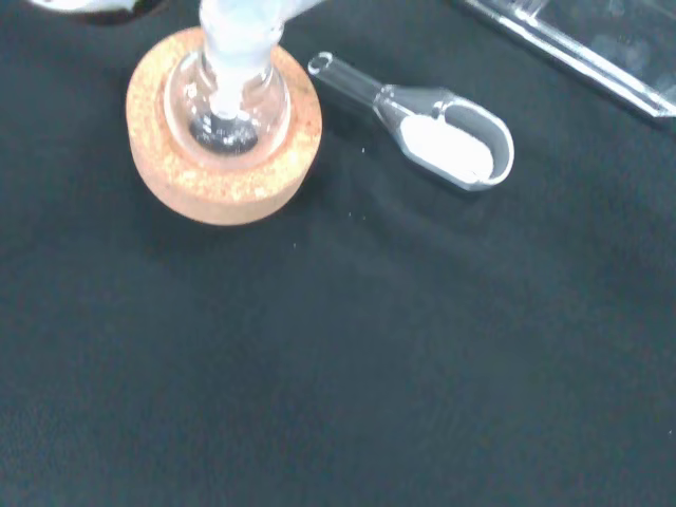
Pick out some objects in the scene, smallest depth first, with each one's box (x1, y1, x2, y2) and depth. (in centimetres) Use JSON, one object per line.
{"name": "glass round-bottom flask", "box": [164, 45, 290, 170], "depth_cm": 25.1}
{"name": "round cork ring", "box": [126, 27, 322, 225], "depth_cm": 25.3}
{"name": "white powder", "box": [399, 115, 494, 182], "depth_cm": 30.9}
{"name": "glass weighing funnel", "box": [307, 52, 514, 191], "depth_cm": 31.2}
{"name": "clear plastic tray", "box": [462, 0, 676, 119], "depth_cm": 37.1}

